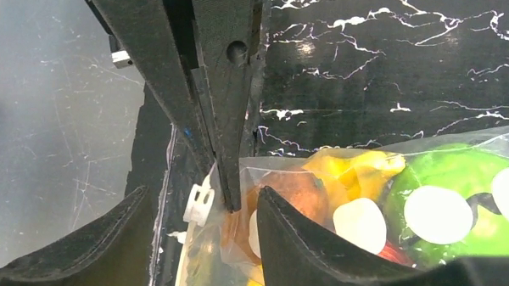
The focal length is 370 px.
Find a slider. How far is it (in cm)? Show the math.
Location: (198, 204)
Edge pixels: (193, 222), (207, 177)
Size in pixels = √((207 - 193)² + (222 - 177)²) = 47 px
Actual size ≈ 1.9 cm
Distance from the camera = focal length · actual size / size in pixels = 370 · 1.9 / 47 = 15.0 cm
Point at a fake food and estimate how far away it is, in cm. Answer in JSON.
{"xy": [472, 193], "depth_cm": 18.2}
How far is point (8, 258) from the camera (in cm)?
49.0
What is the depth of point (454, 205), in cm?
18.0
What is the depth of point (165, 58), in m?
0.14
